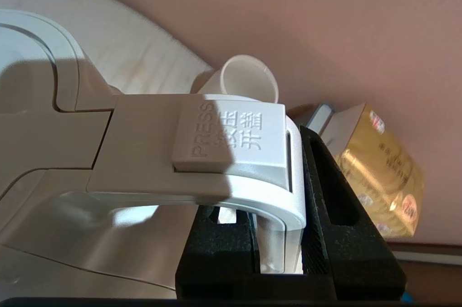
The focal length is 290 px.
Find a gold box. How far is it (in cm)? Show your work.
Position in the image: (377, 171)
Opposite edges: (344, 111), (416, 227)
Size in the image = sqrt((416 - 344)^2 + (227 - 111)^2) = 137 px
Actual size ≈ 15.9 cm
Depth = focal length * actual size / size in the image = 290 * 15.9 / 137 = 33.7 cm
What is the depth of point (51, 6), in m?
0.320
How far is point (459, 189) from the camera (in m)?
0.472
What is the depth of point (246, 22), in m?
0.344
